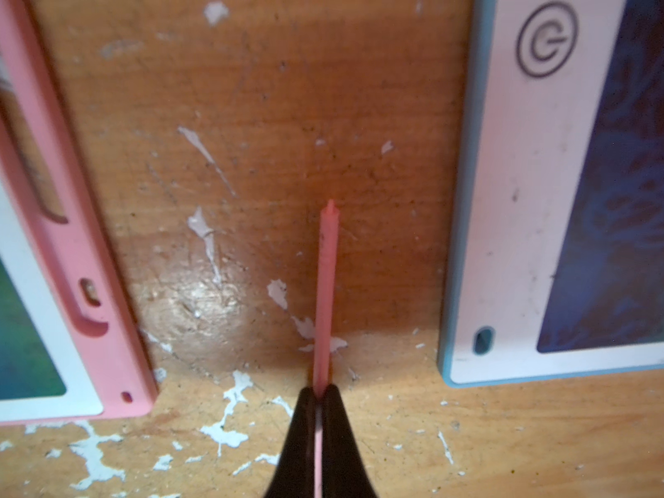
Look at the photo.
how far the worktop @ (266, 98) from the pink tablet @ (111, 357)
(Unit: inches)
approx. 3 in
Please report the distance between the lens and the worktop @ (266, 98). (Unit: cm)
approx. 6 cm
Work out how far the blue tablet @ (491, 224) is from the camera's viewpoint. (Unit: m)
approx. 0.08 m
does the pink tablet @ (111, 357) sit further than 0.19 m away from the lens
no
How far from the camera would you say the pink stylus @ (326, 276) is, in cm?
approx. 8 cm
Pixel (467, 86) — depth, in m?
approx. 0.07 m
